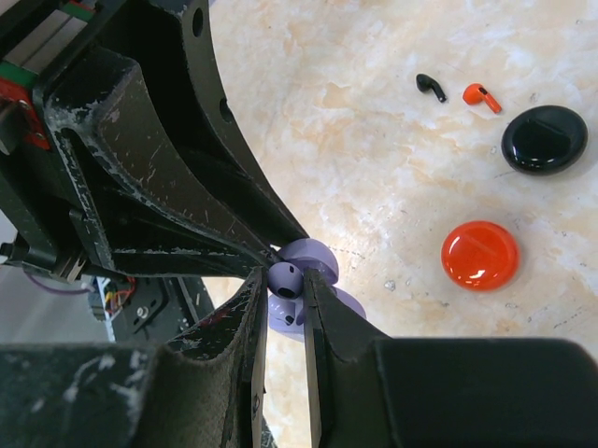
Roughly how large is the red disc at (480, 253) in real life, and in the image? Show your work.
True size: about 4.8 cm
Edge pixels: (480, 220), (480, 290)
Apparent size = 290 - 220 = 70 px
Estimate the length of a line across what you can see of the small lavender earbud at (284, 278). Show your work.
True size: about 1.4 cm
Edge pixels: (284, 261), (284, 298)
Apparent size = 298 - 261 = 37 px
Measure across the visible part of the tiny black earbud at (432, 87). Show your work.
True size: about 2.8 cm
Edge pixels: (416, 79), (445, 94)
Apparent size = sqrt((445 - 416)^2 + (94 - 79)^2) = 33 px
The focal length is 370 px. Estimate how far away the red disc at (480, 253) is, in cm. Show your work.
Distance from the camera = focal length * true size / apparent size = 370 * 4.8 / 70 = 25.4 cm
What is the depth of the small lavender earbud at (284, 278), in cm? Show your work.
Distance from the camera = focal length * true size / apparent size = 370 * 1.4 / 37 = 14.0 cm
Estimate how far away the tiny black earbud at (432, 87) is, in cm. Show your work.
Distance from the camera = focal length * true size / apparent size = 370 * 2.8 / 33 = 31.4 cm
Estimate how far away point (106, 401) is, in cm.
3.0
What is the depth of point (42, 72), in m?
0.074
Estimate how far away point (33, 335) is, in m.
0.594
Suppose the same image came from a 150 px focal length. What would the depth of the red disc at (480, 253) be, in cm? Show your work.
Distance from the camera = focal length * true size / apparent size = 150 * 4.8 / 70 = 10.3 cm
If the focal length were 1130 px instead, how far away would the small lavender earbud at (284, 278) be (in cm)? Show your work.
Distance from the camera = focal length * true size / apparent size = 1130 * 1.4 / 37 = 42.8 cm
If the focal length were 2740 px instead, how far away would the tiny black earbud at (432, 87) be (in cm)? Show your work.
Distance from the camera = focal length * true size / apparent size = 2740 * 2.8 / 33 = 232.5 cm
